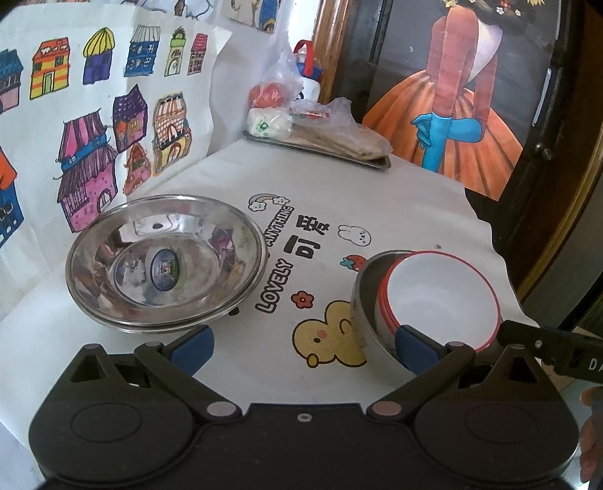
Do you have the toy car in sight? no
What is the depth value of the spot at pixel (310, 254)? 280mm
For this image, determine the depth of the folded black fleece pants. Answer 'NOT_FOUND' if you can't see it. NOT_FOUND
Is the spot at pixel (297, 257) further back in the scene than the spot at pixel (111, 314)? yes
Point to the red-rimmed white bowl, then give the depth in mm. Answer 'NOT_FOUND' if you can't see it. (445, 297), 190mm
